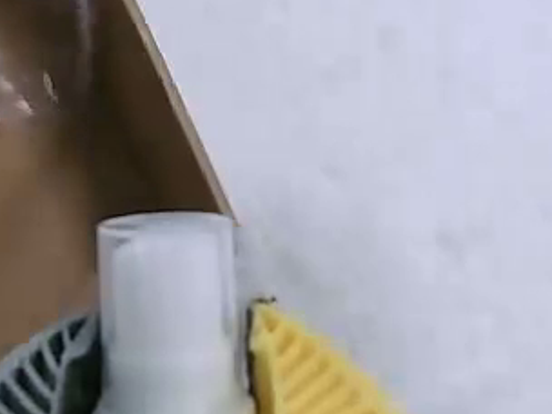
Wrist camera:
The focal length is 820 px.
- range to the cardboard box seen at (140, 135): 28 centimeters
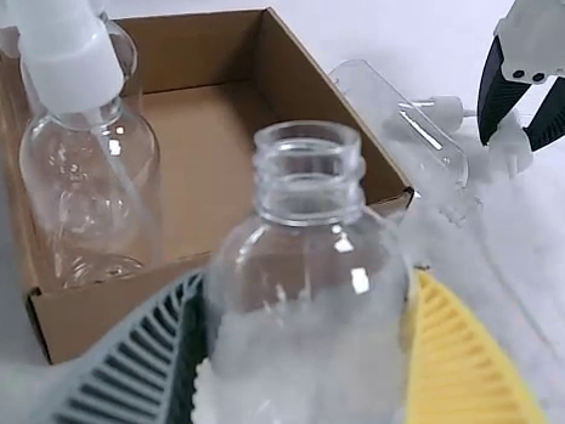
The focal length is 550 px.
- range to the box floor seen at (220, 125): 37 centimeters
